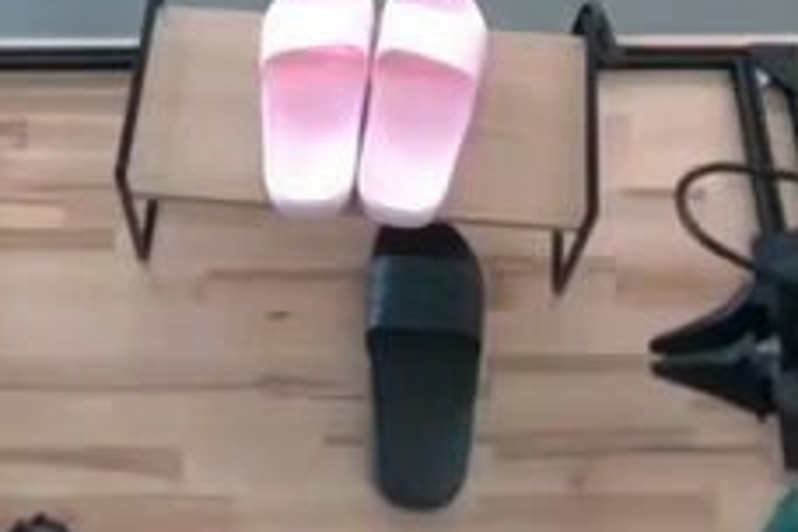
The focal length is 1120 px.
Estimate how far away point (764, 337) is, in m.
0.763
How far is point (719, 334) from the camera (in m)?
0.766
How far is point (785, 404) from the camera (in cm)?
66.0
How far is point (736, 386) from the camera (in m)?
0.739
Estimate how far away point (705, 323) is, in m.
0.767
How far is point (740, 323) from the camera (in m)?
0.759
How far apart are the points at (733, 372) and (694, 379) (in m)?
0.025
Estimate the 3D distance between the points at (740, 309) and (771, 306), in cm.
2.0
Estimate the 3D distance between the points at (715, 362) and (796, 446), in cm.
8.1
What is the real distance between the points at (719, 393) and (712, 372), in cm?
1.7
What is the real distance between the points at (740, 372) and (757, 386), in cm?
2.6
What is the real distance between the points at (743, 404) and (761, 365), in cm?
3.7
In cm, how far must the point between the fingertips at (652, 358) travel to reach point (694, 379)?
3.5
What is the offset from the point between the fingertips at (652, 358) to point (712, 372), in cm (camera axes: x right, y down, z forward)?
2.9, 0.5, -3.5
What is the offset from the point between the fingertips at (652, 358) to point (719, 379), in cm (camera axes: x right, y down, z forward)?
3.4, 1.0, -3.3
